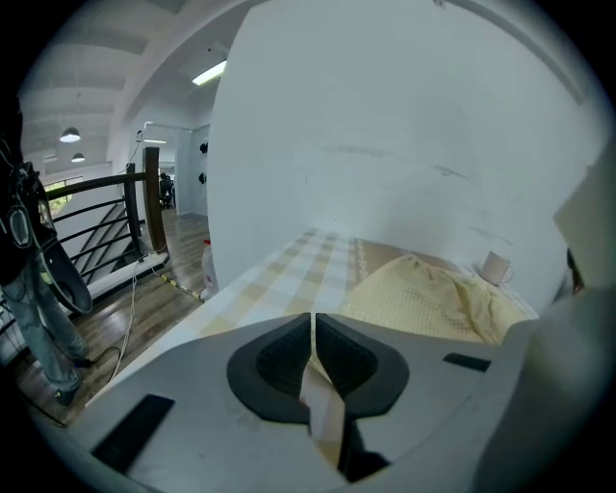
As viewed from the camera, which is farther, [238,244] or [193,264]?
[193,264]

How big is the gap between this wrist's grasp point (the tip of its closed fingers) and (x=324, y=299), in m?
0.094

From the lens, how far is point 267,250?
0.608 m

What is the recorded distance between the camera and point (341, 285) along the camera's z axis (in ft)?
0.771

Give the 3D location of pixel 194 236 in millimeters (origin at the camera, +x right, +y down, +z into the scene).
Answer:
(-2039, -147, 2148)

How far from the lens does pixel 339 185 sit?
443 mm

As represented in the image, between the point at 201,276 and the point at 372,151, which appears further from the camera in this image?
the point at 201,276

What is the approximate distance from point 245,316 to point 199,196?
4049 millimetres

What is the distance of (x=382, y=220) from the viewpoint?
43.6cm

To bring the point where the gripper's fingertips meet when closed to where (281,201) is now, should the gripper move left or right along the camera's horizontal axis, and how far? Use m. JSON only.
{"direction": "left", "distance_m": 0.117}

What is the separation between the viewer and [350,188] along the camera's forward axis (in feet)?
1.428

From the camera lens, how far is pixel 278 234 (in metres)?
0.564

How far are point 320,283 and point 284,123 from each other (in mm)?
537

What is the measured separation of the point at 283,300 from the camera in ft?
0.617

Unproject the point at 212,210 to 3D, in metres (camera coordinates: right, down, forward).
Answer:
(-0.498, -0.174, 0.639)

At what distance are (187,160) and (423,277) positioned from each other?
4690 mm

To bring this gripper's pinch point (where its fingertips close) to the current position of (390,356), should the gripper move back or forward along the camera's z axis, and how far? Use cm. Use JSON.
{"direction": "back", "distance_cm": 6.0}

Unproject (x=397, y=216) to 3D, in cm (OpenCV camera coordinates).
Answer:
(27.4, -9.1, 41.8)

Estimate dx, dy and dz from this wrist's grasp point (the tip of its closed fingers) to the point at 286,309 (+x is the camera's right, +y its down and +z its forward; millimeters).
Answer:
(-39, 29, 64)

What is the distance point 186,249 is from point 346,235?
229.3 cm

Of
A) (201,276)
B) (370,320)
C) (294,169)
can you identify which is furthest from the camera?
(201,276)

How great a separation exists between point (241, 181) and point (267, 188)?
0.442 feet

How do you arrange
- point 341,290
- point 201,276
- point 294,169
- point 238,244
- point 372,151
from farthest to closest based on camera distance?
point 201,276, point 238,244, point 294,169, point 372,151, point 341,290

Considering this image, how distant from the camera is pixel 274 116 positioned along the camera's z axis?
1.373 ft

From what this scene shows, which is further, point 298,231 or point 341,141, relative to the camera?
point 298,231

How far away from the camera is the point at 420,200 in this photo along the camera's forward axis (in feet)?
1.248

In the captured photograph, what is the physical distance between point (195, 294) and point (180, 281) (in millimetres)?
320
